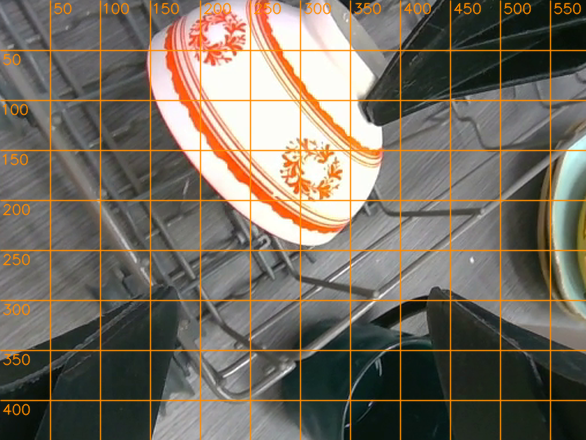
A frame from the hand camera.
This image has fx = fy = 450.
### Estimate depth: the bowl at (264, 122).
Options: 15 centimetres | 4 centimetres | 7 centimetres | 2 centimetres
15 centimetres

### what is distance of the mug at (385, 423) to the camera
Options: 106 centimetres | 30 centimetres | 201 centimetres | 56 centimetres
30 centimetres

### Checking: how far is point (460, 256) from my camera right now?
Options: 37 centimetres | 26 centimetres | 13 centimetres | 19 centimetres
37 centimetres

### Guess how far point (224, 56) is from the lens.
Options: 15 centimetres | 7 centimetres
15 centimetres

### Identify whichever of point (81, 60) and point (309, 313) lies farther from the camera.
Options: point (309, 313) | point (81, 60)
point (309, 313)

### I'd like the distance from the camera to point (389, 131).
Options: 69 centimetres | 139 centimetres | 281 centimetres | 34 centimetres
34 centimetres

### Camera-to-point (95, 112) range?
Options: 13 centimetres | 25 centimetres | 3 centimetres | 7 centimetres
25 centimetres

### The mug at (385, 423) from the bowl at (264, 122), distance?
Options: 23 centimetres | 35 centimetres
23 centimetres

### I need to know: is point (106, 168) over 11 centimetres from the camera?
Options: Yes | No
Yes

